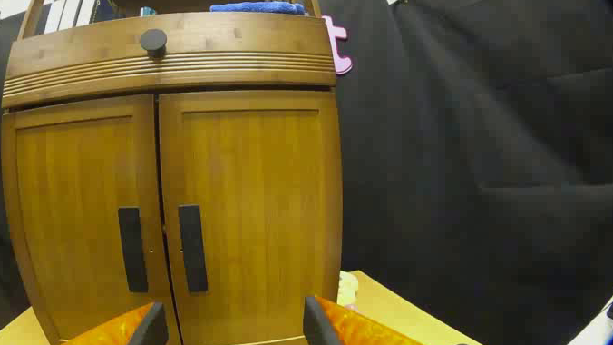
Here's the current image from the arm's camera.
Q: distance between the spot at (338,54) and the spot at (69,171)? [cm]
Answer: 104.5 centimeters.
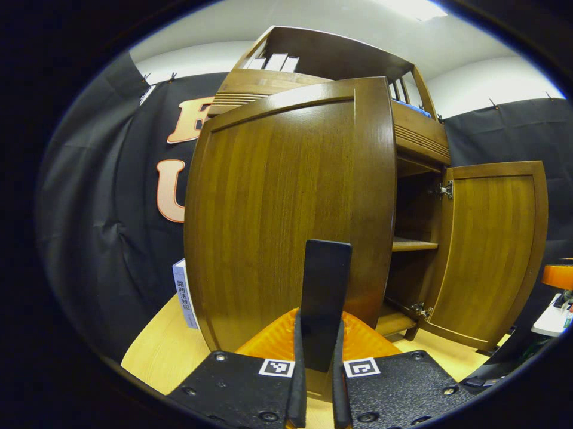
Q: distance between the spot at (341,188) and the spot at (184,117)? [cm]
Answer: 101.0 centimeters.
